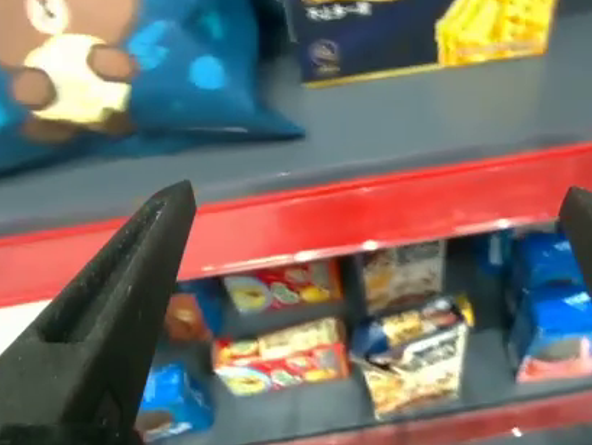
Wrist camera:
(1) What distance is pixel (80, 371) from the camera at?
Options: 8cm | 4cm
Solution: 8cm
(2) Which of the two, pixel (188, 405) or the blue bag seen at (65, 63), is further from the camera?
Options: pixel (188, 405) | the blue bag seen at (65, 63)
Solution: pixel (188, 405)
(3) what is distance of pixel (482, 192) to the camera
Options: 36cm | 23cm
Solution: 23cm
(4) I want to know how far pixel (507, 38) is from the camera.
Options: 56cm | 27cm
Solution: 27cm
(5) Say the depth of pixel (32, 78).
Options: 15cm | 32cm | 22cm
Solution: 22cm
